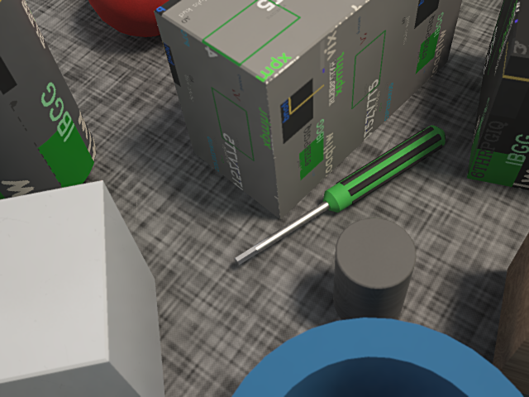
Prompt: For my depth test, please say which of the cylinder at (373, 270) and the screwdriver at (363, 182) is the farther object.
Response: screwdriver

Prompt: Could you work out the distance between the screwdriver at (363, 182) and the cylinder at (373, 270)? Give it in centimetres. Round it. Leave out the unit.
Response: 7

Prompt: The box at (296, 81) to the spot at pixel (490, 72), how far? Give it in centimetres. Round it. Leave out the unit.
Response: 11

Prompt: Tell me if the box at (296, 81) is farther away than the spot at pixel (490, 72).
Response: no

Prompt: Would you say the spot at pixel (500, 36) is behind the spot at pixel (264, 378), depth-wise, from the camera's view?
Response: yes

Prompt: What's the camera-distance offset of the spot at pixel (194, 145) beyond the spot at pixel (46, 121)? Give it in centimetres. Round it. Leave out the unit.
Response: 4

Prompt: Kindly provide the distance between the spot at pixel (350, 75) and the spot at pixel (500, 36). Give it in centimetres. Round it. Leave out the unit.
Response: 8

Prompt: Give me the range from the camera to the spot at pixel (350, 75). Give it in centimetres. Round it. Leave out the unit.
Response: 24

